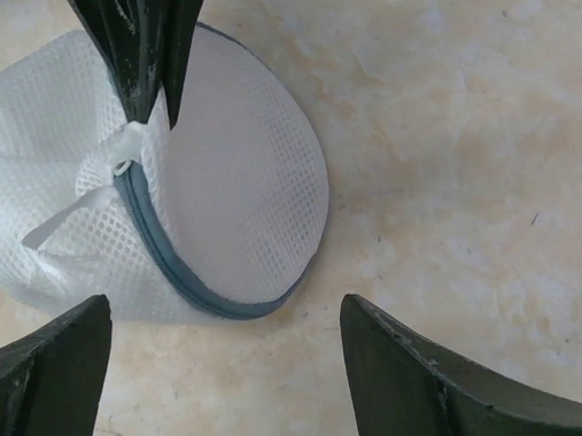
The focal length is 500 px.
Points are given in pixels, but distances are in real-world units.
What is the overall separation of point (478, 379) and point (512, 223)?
0.223 m

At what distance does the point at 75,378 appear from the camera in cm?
10.7

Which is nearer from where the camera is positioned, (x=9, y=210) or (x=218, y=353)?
(x=9, y=210)

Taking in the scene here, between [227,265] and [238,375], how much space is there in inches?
3.59

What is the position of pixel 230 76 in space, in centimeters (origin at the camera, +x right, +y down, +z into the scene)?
(-3.2, -7.4, 26.0)

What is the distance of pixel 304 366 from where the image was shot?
0.916 feet

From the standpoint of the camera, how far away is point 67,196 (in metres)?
0.204

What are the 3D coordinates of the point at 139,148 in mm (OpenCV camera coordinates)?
(-56, -26, 179)

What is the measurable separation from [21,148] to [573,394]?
299 millimetres

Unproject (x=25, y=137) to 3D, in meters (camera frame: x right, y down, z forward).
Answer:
(-0.122, -0.037, 0.218)

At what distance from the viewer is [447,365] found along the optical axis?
0.095 metres

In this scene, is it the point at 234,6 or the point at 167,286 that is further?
the point at 234,6

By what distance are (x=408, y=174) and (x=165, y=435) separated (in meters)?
0.207

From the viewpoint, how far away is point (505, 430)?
6.3 centimetres

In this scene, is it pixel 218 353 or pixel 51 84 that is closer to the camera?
pixel 51 84

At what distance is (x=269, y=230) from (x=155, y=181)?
0.088 m

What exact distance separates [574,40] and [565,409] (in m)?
0.300

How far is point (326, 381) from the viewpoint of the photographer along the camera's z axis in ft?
0.908

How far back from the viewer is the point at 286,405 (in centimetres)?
27.5

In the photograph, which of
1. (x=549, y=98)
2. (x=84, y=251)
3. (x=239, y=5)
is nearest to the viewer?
(x=84, y=251)

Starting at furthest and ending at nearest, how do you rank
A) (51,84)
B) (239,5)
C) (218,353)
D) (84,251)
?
(239,5), (218,353), (51,84), (84,251)

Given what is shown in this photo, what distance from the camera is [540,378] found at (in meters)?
0.270

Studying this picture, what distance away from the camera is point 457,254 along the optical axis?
0.946 ft
